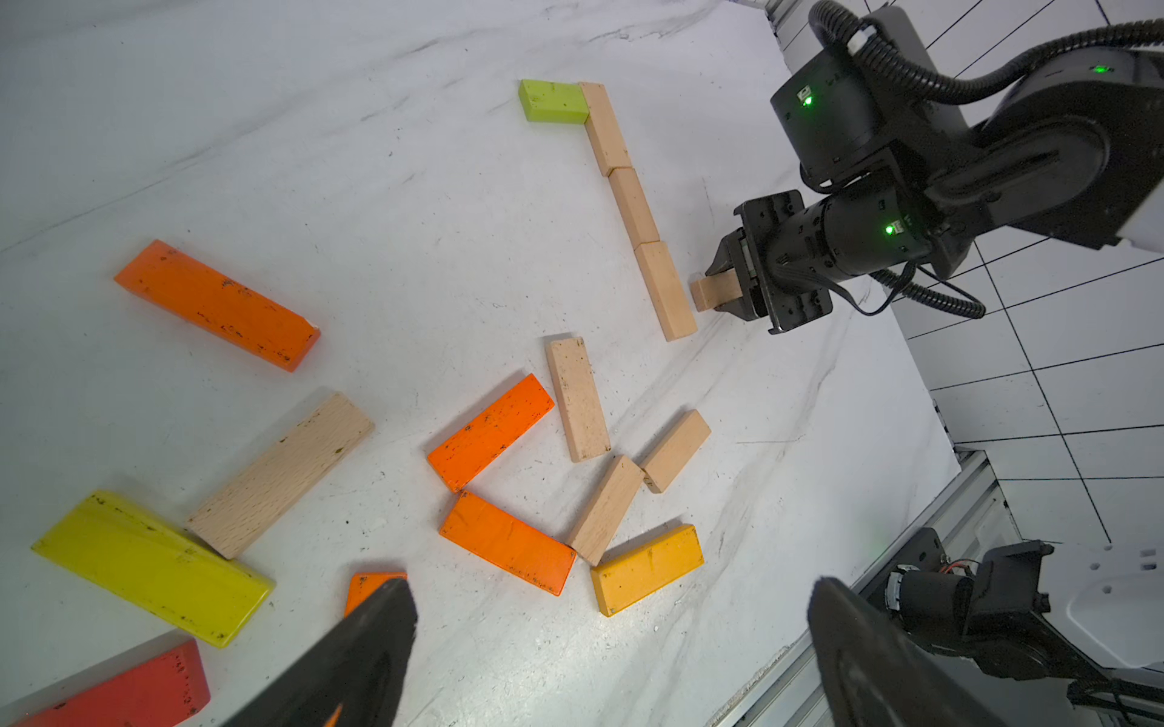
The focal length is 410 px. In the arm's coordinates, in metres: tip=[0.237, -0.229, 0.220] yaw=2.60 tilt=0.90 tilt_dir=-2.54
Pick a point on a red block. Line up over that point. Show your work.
Red block: at (126, 692)
Spot straight below the gripper: (458, 543)
Error right in the picture ≈ -0.137 m
Error up in the picture ≈ -0.053 m
Picture right, in the arm's axes = (cos(yaw), sin(yaw)) = (cos(2.60), sin(2.60)) = (-0.857, 0.516)
Picture up, in the arm's axes = (-sin(yaw), cos(yaw)) = (-0.516, -0.857)
Move = error right × picture right + error up × picture up = -0.137 × (-0.857, 0.516) + (-0.053) × (-0.516, -0.857) = (0.145, -0.025) m
Goal = tip + move = (0.237, -0.229) + (0.145, -0.025) = (0.382, -0.254) m
Length of the move = √(0.145² + (-0.025)²) = 0.147 m
Lined up before the move (within 0.02 m)? 0.147 ≥ 0.02, so no
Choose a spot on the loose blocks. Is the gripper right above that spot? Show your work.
Loose blocks: at (498, 430)
Spot straight below the gripper: (458, 543)
Error right in the picture ≈ 0.020 m
Error up in the picture ≈ 0.067 m
Picture right, in the arm's axes = (cos(yaw), sin(yaw)) = (cos(2.60), sin(2.60)) = (-0.857, 0.516)
Picture up, in the arm's axes = (-sin(yaw), cos(yaw)) = (-0.516, -0.857)
Move = error right × picture right + error up × picture up = 0.020 × (-0.857, 0.516) + 0.067 × (-0.516, -0.857) = (-0.052, -0.047) m
Goal = tip + move = (0.237, -0.229) + (-0.052, -0.047) = (0.185, -0.276) m
Length of the move = √((-0.052)² + (-0.047)²) = 0.070 m
Lined up (within 0.02 m)? 0.070 ≥ 0.02, so no
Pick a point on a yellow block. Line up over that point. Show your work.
Yellow block: at (151, 566)
Spot straight below the gripper: (458, 543)
Error right in the picture ≈ -0.140 m
Error up in the picture ≈ -0.005 m
Picture right, in the arm's axes = (cos(yaw), sin(yaw)) = (cos(2.60), sin(2.60)) = (-0.857, 0.516)
Picture up, in the arm's axes = (-sin(yaw), cos(yaw)) = (-0.516, -0.857)
Move = error right × picture right + error up × picture up = -0.140 × (-0.857, 0.516) + (-0.005) × (-0.516, -0.857) = (0.123, -0.068) m
Goal = tip + move = (0.237, -0.229) + (0.123, -0.068) = (0.360, -0.297) m
Length of the move = √(0.123² + (-0.068)²) = 0.141 m
Lined up before the move (within 0.02 m)? 0.141 ≥ 0.02, so no
